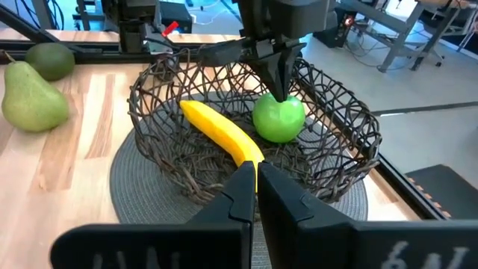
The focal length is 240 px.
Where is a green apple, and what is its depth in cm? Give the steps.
Location: (279, 118)
Opposite edges: (252, 115), (304, 122)
Apparent size = √((304 − 252)² + (122 − 115)²) = 52 px
Actual size ≈ 8.0 cm
Depth = focal length × actual size / apparent size = 240 × 8.0 / 52 = 36.9 cm
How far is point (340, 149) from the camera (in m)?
0.346
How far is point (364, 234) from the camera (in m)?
0.034
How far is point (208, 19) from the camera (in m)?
3.417
